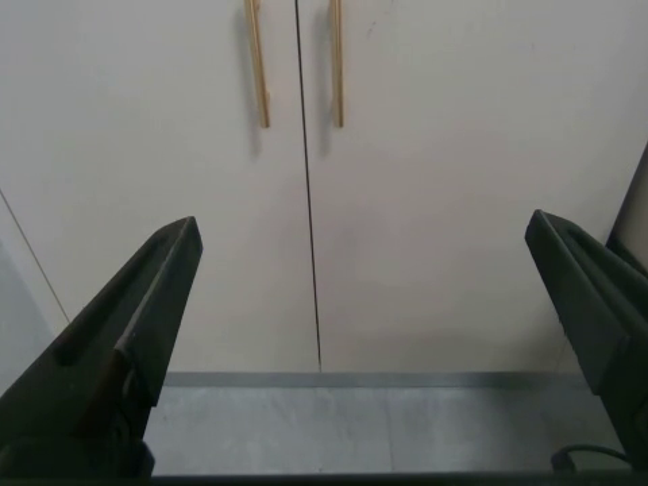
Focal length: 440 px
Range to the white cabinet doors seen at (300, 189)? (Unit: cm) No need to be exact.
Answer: The depth is 50 centimeters.
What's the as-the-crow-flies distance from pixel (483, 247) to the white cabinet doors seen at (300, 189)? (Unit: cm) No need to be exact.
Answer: Estimated: 24 centimeters.
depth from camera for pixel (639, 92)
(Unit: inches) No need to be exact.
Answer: The camera is 17 inches from pixel (639, 92).
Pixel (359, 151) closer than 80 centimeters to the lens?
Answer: Yes.
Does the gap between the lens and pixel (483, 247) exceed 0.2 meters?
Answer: Yes.
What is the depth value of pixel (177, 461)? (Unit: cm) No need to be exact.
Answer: Roughly 69 centimeters.
